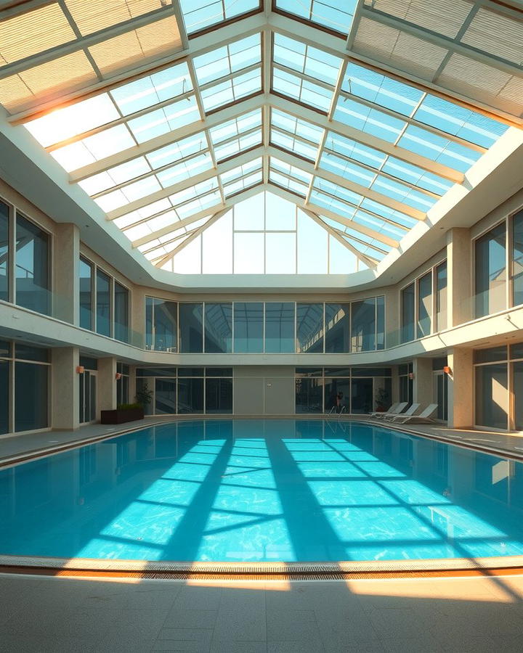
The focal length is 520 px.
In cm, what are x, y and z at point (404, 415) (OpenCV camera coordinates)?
(506, 315, 1828)

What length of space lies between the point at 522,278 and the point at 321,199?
9.35 m

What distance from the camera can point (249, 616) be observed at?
126 inches

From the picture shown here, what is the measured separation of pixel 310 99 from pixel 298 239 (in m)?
9.42

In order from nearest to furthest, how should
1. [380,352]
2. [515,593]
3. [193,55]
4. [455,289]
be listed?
1. [515,593]
2. [193,55]
3. [455,289]
4. [380,352]

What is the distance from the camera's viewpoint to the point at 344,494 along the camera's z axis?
24.6 feet

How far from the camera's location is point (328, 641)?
2.90 m

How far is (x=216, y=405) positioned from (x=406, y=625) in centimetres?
2096

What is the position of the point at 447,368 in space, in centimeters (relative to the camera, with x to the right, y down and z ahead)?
(553, 124, 1531)

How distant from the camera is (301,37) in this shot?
420 inches

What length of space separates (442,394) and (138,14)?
15.1m

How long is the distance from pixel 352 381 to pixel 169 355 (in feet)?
27.6

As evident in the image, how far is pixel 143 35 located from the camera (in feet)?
30.9

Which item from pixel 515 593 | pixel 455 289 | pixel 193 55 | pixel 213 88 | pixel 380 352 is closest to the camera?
pixel 515 593

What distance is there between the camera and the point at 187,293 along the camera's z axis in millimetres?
23531

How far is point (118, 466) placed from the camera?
9.81 m

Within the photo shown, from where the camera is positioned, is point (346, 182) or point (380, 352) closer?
point (346, 182)

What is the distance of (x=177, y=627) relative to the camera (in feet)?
9.94

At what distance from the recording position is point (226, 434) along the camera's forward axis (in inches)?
632

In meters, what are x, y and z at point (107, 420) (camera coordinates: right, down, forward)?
(-5.39, 3.28, 18.02)

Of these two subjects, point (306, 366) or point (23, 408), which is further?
point (306, 366)

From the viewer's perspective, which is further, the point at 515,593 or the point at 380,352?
the point at 380,352

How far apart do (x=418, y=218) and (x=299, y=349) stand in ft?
31.5
